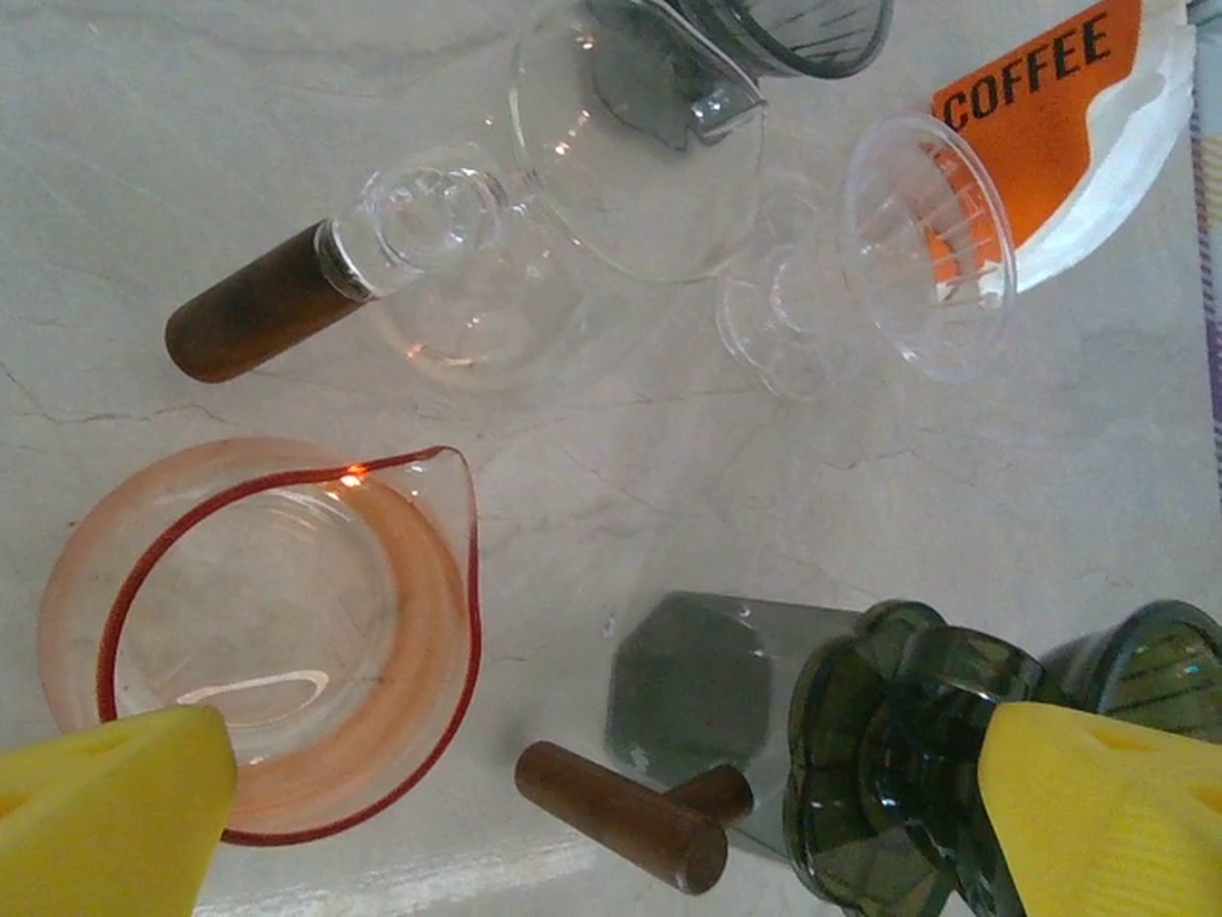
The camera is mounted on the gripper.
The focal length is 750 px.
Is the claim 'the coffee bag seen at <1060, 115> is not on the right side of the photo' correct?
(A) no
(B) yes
A
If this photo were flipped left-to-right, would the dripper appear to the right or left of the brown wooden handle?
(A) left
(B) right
A
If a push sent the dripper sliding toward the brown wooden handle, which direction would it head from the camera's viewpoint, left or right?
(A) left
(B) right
A
